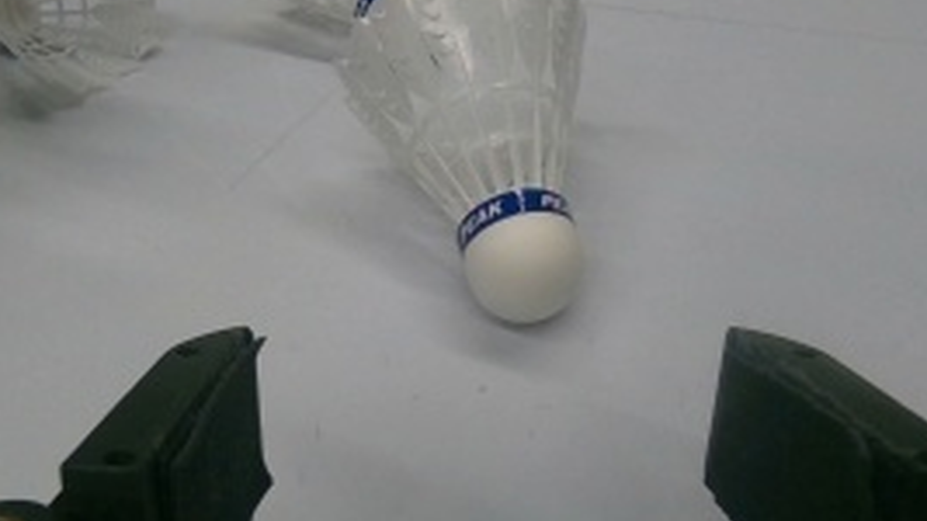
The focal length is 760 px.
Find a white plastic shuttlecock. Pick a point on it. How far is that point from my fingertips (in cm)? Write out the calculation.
Where the fingertips would meet: pixel (485, 405), depth ≈ 11.2 cm
White plastic shuttlecock: pixel (460, 67), depth ≈ 16.3 cm
Ahead = object depth − fingertip depth = 16.3 − 11.2 = 5.1 cm
Right of the fingertips ≈ -0.1 cm
Down from the fingertips ≈ -7.0 cm
Straight-line distance = √(ahead² + right² + down²) = √(5.1² + (-0.1)² + (-7.0)²) = 8.7 cm
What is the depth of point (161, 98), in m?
0.257
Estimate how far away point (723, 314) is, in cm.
16.6
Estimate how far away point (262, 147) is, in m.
0.229
